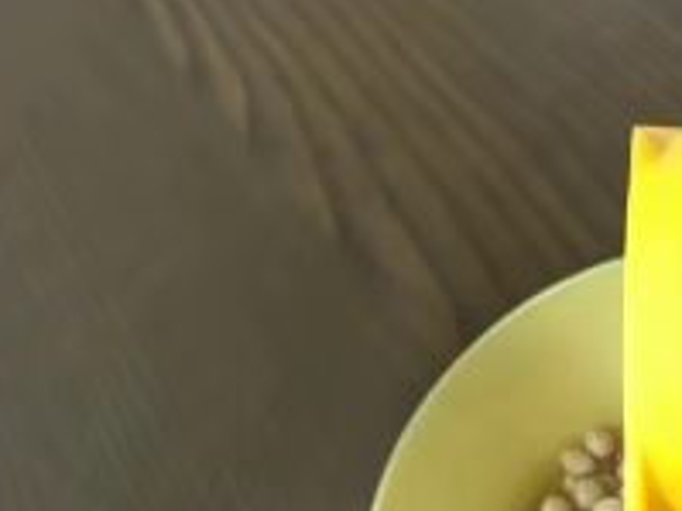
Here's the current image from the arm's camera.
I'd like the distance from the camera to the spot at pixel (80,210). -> about 44.7cm
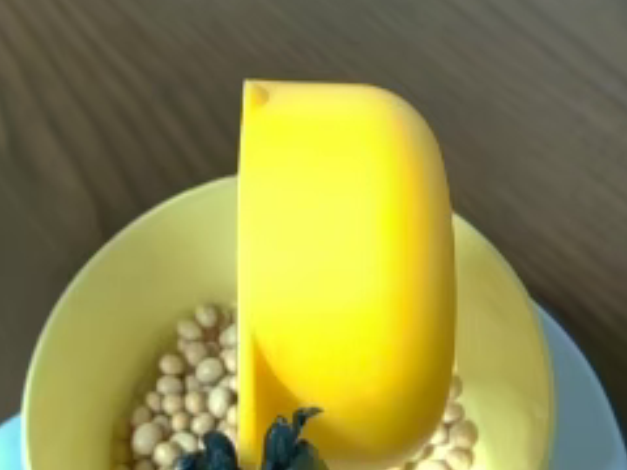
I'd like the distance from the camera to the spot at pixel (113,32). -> about 39.5cm
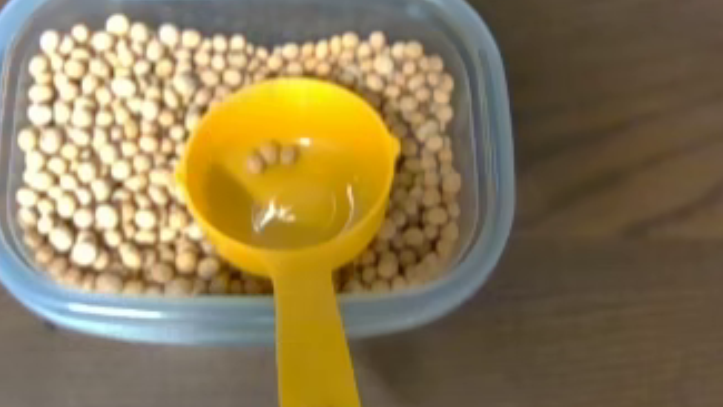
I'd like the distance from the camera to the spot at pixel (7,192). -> about 20.8cm
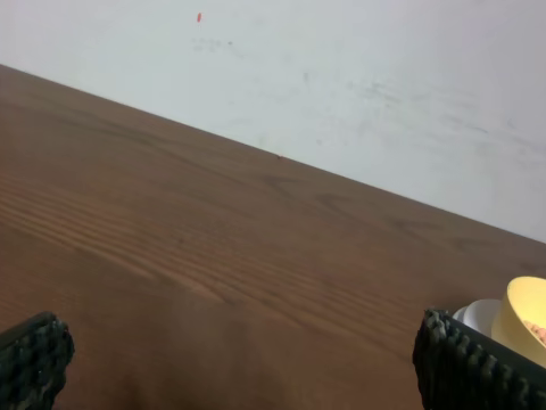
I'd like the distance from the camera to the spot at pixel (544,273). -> about 54.3cm
